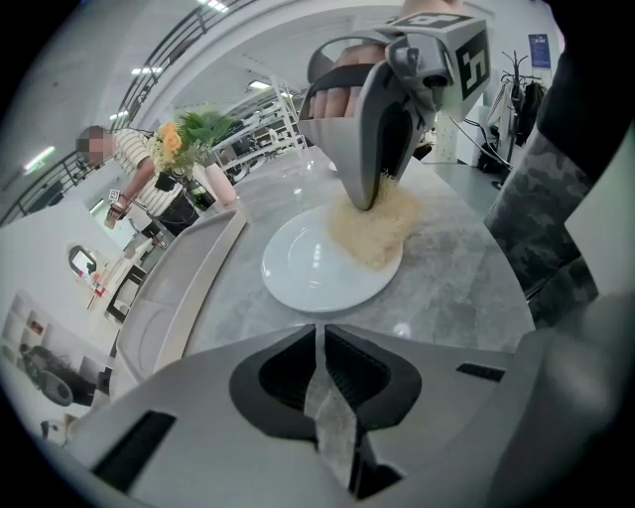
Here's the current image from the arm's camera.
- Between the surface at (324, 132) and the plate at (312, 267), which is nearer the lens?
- the surface at (324, 132)
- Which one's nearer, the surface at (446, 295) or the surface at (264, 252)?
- the surface at (446, 295)
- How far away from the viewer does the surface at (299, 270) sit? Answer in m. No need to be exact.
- 0.15 m
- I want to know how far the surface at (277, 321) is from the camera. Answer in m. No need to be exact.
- 0.13 m
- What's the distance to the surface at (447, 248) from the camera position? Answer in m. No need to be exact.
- 0.12 m
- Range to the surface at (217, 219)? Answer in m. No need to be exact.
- 0.28 m
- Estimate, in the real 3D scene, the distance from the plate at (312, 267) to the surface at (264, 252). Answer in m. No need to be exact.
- 0.07 m
